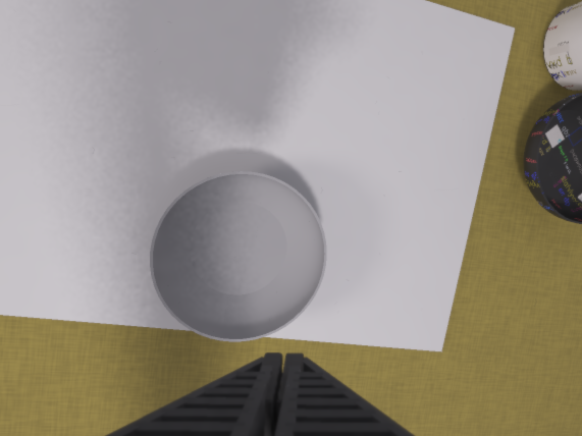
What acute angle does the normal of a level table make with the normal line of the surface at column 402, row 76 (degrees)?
0°

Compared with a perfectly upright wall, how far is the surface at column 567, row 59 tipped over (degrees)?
0°

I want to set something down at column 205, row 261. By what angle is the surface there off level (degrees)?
0°

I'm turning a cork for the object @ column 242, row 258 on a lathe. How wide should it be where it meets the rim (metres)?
0.120 meters

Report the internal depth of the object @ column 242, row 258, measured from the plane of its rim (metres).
0.029 meters

